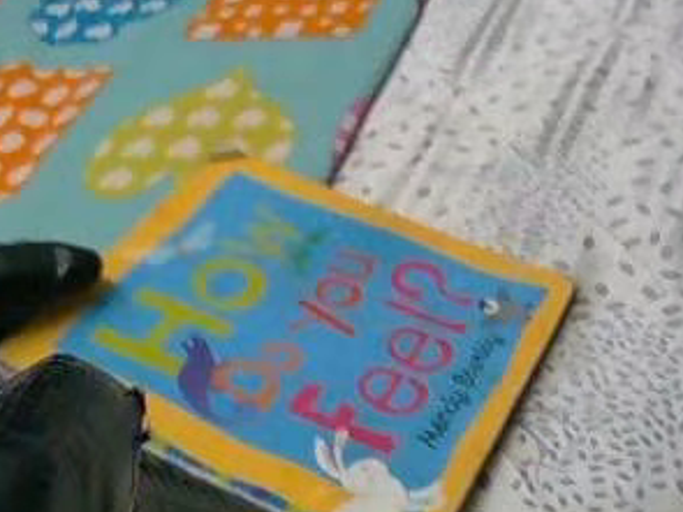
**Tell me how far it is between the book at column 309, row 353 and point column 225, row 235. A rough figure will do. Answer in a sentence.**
Measured point to point, the book at column 309, row 353 and point column 225, row 235 are 8 cm apart.

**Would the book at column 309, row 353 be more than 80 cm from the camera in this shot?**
no

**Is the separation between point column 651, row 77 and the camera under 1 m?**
yes

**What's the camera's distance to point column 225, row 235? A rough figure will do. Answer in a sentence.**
In camera coordinates, point column 225, row 235 has a depth of 44 cm.

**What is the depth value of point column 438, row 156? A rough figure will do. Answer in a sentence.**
Relative to the camera, point column 438, row 156 sits at a depth of 50 cm.

